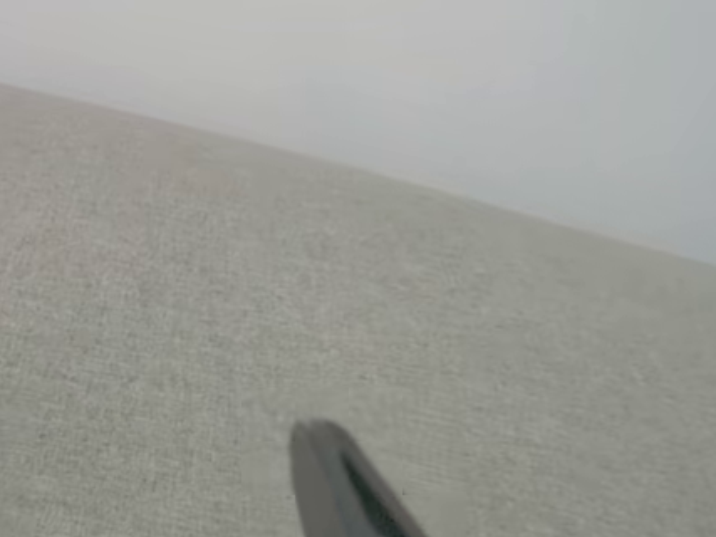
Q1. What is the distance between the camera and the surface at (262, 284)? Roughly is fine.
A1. 13 in

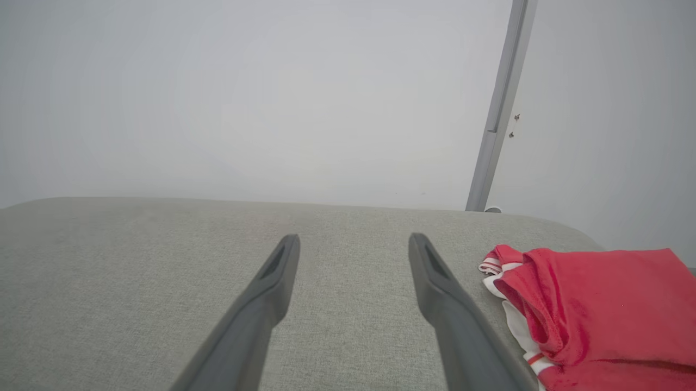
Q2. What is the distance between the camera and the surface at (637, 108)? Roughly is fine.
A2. 21 in

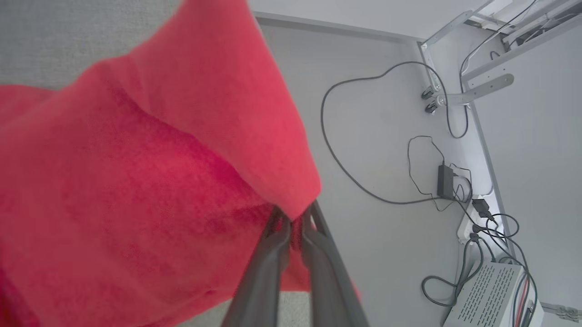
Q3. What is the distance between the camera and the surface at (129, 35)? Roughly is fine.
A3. 8 in

